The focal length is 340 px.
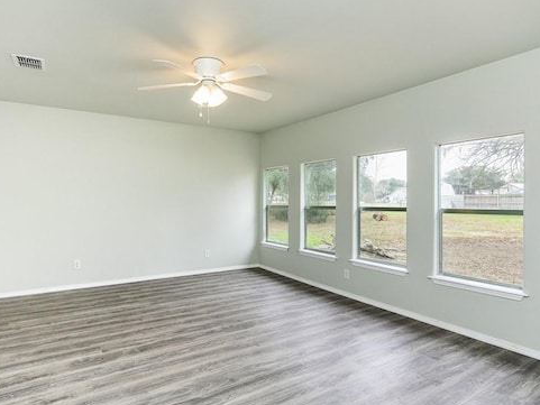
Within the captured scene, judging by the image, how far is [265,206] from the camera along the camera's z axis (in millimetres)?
6612

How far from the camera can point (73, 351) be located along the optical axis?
2.90m

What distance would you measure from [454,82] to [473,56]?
445mm

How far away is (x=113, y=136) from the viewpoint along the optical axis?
5143 mm

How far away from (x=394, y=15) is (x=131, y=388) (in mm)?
3220

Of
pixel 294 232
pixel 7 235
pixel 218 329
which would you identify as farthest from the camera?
pixel 294 232

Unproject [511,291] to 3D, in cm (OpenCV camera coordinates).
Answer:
(218, 80, 315)

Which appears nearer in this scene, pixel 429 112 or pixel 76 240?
pixel 429 112

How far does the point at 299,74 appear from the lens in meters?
3.47

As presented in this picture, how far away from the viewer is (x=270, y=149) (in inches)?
250

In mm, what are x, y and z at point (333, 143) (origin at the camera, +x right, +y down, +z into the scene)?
(929, -871, 4969)

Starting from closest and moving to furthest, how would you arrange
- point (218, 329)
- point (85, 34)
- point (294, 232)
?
point (85, 34)
point (218, 329)
point (294, 232)

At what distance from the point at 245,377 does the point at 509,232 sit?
2.70 m

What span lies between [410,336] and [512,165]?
1869mm

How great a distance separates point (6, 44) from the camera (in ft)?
8.93

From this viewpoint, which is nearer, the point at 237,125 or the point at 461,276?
the point at 461,276

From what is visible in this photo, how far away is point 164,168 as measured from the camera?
18.4ft

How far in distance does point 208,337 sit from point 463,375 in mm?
2166

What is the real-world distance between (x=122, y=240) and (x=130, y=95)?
90.7 inches

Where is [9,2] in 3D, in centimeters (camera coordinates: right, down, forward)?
(-173, -132, 215)

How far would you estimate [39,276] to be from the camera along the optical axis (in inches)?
183

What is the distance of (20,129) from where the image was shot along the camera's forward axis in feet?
14.7
